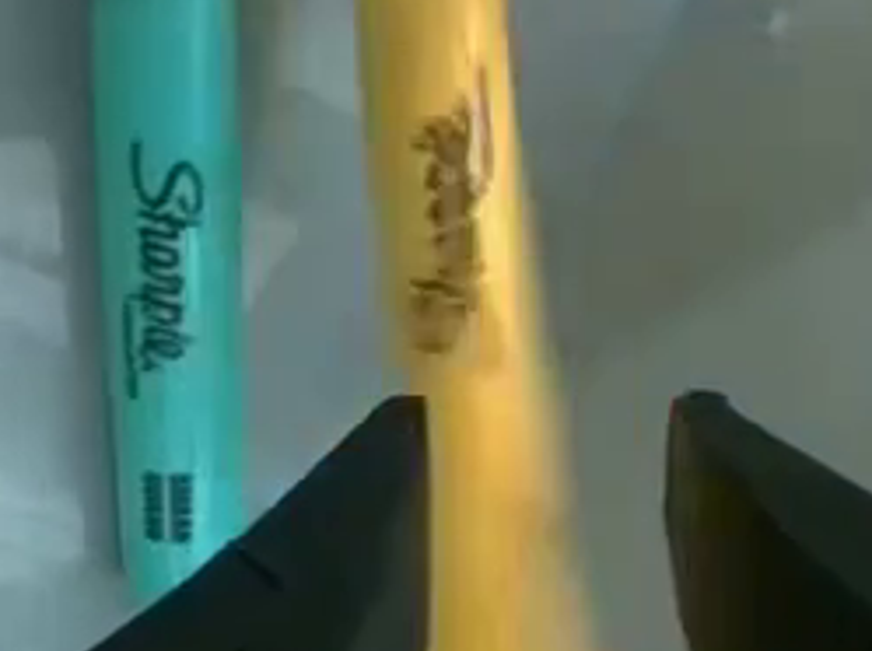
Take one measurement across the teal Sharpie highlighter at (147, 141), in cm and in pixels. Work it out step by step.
Physical span ≈ 1.7 cm
Edge pixels: (95, 142), (238, 141)
Span in the image = √((238 − 95)² + (142 − 141)²) = 143 px
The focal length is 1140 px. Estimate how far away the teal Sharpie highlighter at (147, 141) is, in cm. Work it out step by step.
Distance = focal length × physical span ÷ span in the image = 1140 × 1.7 ÷ 143 = 13.6 cm
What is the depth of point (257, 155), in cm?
15.9
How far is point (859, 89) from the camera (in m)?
0.166
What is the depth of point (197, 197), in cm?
14.1
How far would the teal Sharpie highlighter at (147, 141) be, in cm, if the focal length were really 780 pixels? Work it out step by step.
Distance = focal length × physical span ÷ span in the image = 780 × 1.7 ÷ 143 = 9.3 cm
